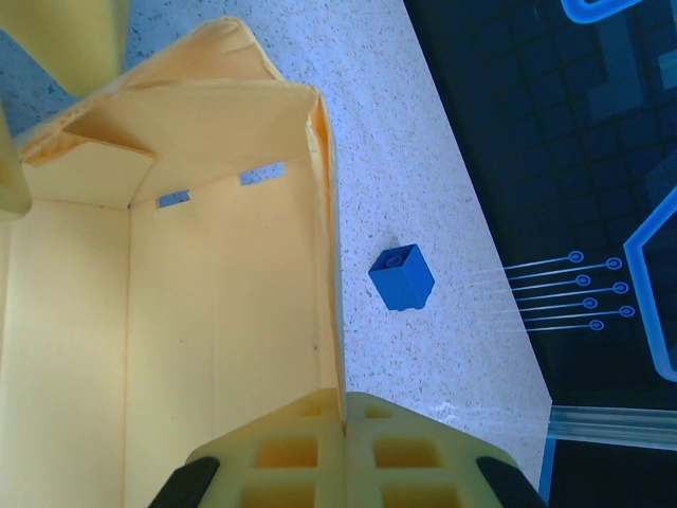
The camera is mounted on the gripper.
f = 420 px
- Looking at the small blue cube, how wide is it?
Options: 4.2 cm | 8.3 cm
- 4.2 cm
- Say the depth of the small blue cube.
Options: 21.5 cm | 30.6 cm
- 30.6 cm
